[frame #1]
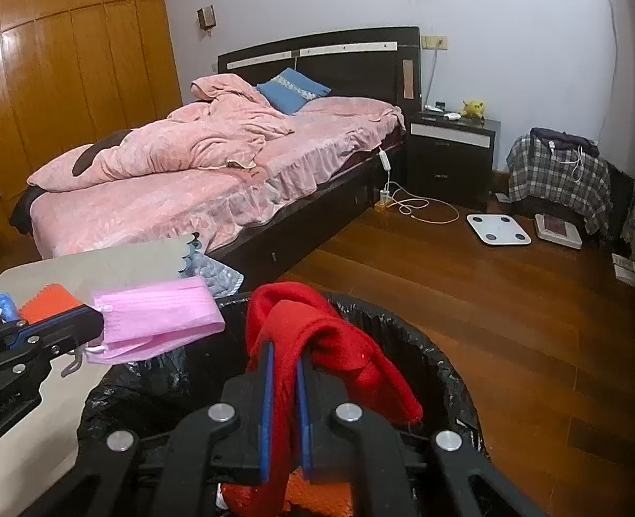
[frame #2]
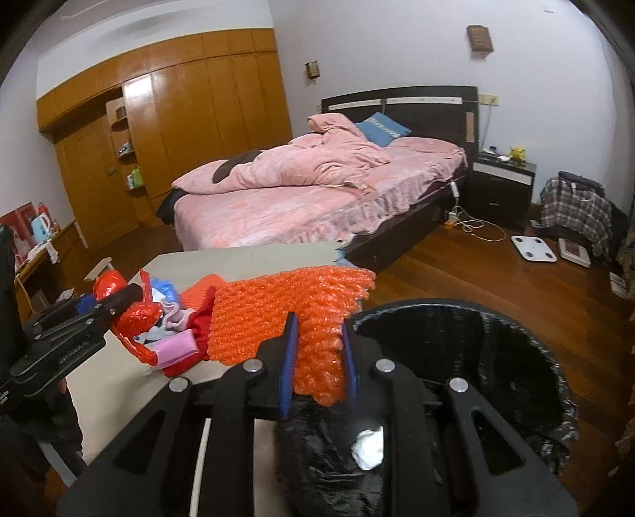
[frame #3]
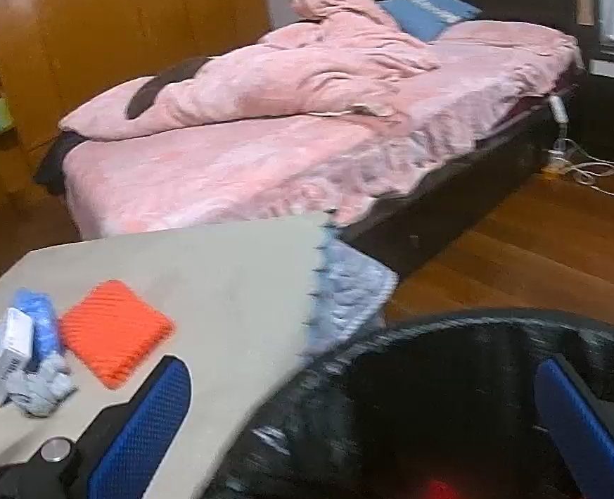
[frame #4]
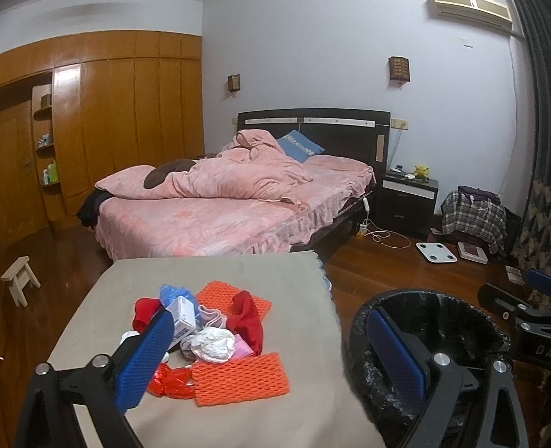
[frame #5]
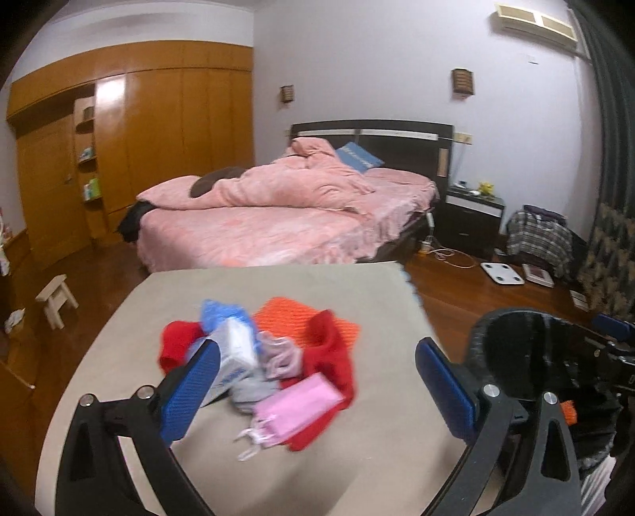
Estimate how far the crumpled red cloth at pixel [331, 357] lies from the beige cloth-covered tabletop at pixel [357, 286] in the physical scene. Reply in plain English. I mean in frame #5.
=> They're about 213 millimetres apart.
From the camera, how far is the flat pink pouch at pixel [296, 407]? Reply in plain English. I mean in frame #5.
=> I'd say 203 millimetres.
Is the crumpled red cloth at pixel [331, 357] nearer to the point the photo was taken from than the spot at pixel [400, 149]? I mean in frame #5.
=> Yes
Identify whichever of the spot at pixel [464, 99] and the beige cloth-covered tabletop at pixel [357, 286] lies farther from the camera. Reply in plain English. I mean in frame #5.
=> Looks like the spot at pixel [464, 99].
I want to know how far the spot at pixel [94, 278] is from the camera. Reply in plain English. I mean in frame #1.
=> 464 millimetres.
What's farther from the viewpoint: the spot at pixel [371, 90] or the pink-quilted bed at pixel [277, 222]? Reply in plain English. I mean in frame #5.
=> The spot at pixel [371, 90] is deeper.
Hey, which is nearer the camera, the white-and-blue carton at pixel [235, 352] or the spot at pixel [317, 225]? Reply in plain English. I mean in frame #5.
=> the white-and-blue carton at pixel [235, 352]
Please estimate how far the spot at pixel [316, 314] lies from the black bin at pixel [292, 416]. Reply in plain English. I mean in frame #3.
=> Roughly 158 millimetres.
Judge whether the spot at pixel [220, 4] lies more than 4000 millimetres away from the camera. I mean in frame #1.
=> No
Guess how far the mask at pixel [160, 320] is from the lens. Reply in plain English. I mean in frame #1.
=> It's roughly 169 millimetres from the lens.
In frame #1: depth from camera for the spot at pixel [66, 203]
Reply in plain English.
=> 1014 millimetres or so.
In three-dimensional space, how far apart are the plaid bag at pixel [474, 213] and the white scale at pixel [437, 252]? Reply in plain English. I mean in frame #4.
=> Straight line: 498 millimetres.
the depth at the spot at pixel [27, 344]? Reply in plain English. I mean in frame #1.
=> The camera is 103 millimetres from the spot at pixel [27, 344].
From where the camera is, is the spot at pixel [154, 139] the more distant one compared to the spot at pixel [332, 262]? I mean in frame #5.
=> Yes
